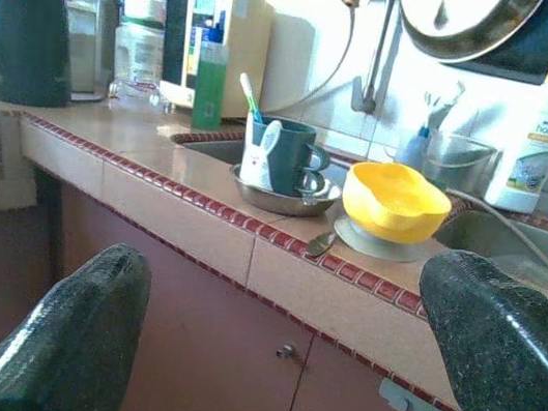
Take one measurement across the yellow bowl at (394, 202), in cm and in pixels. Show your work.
Physical span ≈ 9.7 cm
Opposite edges: (346, 178), (439, 224)
Apparent span = √((439 - 346)² + (224 - 178)²) = 104 px
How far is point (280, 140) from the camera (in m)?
0.44
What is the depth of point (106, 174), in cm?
58.1
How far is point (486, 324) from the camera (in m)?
0.07
